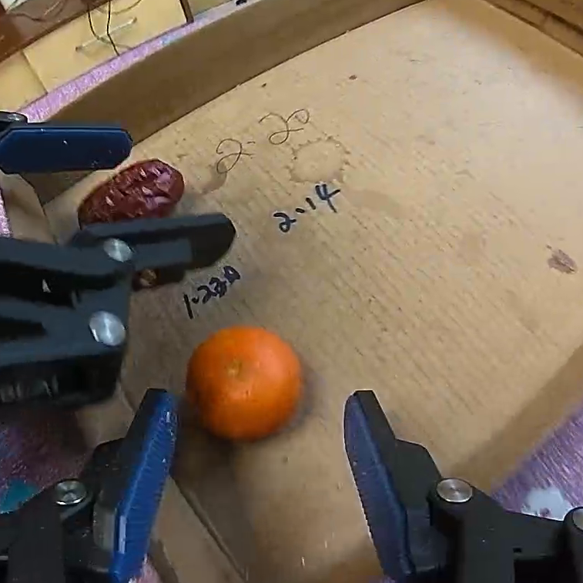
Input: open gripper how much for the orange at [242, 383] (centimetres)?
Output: 3.2 centimetres
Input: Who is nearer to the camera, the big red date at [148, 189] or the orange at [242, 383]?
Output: the orange
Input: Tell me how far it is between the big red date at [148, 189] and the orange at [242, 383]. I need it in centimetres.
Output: 8.5 centimetres
